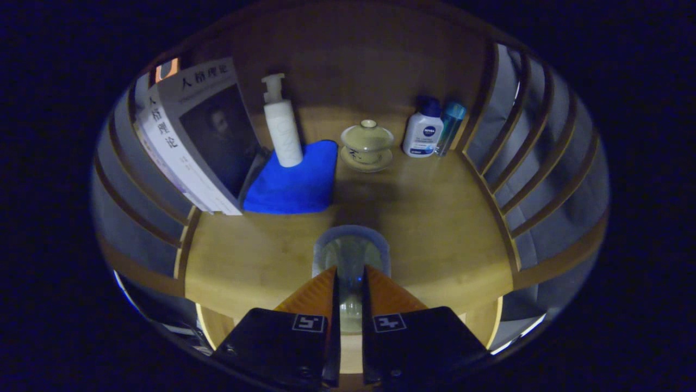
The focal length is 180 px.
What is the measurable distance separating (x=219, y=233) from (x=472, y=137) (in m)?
0.496

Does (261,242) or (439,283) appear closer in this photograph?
(439,283)

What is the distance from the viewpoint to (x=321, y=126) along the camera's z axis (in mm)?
277

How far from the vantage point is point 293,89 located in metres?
0.206

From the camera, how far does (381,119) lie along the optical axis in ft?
0.886

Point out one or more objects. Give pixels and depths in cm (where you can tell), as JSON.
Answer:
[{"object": "slim blue bottle", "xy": [449, 127], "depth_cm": 25.7}, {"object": "clear glass cup", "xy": [352, 252]}, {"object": "folded blue cloth", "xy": [293, 183], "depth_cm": 24.9}, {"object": "wooden worktop", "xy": [434, 228], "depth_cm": 22.1}]

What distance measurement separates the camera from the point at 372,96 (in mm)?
229

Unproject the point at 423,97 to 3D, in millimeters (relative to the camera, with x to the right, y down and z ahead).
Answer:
(114, -186, 219)

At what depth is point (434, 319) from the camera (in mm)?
54

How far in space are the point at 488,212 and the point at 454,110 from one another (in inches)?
8.14

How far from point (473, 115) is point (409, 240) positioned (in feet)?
0.962

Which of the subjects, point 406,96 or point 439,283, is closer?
point 439,283

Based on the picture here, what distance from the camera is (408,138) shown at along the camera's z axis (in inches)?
11.06

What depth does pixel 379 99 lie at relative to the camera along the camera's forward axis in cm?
23.5

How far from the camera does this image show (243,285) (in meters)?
0.165

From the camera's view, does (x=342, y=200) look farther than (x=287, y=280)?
Yes

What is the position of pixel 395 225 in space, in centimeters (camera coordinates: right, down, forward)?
(5.6, 4.1, 22.5)

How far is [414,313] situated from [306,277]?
0.152m
